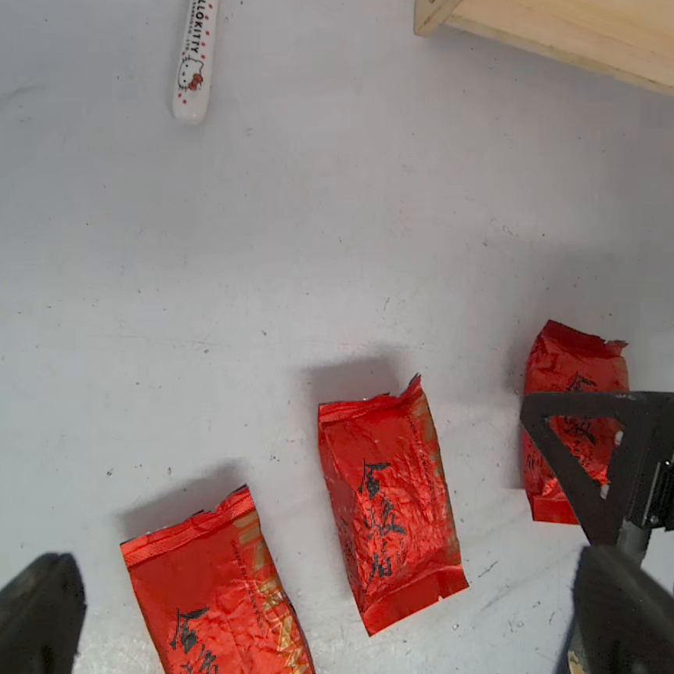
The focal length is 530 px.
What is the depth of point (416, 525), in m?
0.235
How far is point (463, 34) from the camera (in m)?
0.306
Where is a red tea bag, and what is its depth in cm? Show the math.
Position in the image: (217, 608)
Edge pixels: (158, 652), (293, 609)
Size in the image = sqrt((293 - 158)^2 + (652 - 609)^2) = 142 px
Real size: about 5.5 cm
Distance = focal length * real size / size in the image = 530 * 5.5 / 142 = 20.5 cm
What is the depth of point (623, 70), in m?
0.311
